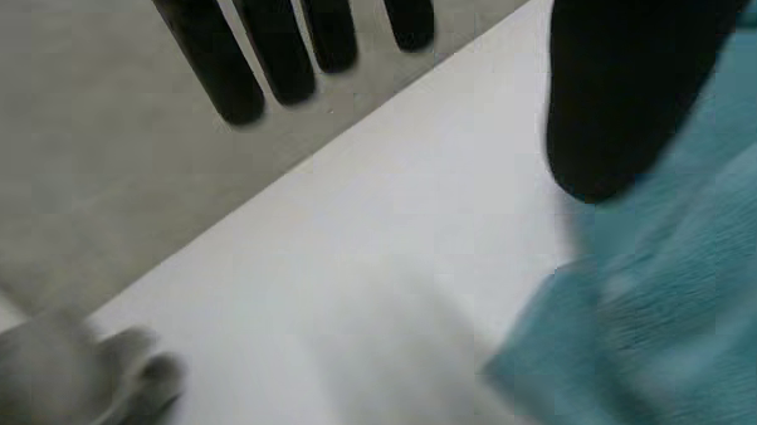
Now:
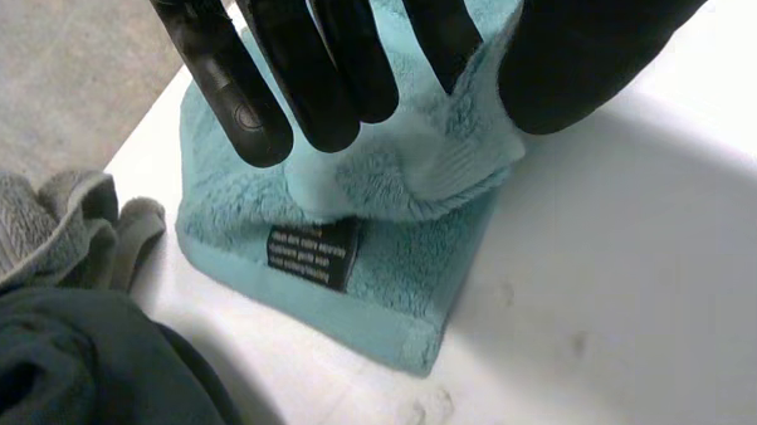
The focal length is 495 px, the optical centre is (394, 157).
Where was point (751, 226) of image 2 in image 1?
out of view
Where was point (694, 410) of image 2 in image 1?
out of view
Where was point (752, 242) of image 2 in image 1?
out of view
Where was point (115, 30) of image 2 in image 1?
[185, 175]
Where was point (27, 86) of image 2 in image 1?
[99, 203]
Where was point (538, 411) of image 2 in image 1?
out of view
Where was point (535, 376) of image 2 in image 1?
out of view
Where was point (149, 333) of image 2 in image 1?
out of view
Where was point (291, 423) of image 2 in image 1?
out of view
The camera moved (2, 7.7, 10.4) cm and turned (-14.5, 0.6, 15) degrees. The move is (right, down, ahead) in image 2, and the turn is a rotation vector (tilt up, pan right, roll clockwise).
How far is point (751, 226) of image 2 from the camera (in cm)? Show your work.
Match in image 1: out of view, so can't triangulate
Depth ≈ 11.2 cm
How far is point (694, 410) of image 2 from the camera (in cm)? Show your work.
Match in image 1: out of view, so can't triangulate
Depth ≈ 9.9 cm
